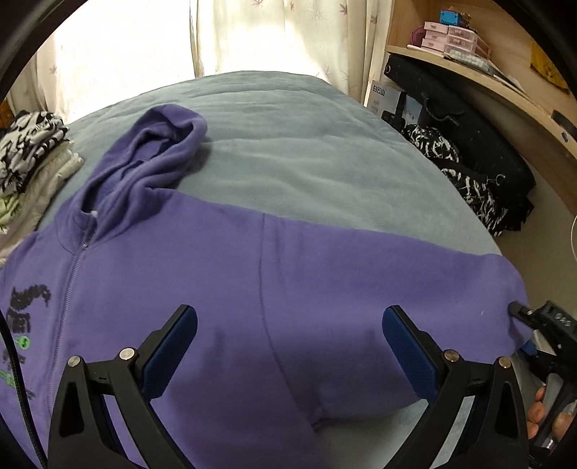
I need to know which is nearer the camera, the grey-blue blanket located at (307, 144) or the spot at pixel (467, 238).
Answer:
The spot at pixel (467, 238)
Work out how far the spot at pixel (440, 232) is from the camera's viewpoint. Report lengths in centimetres.
Answer:
23.5 centimeters
How far does the camera sit from the spot at pixel (320, 398)? Report lengths in centimetres.
Answer:
12.3 centimeters
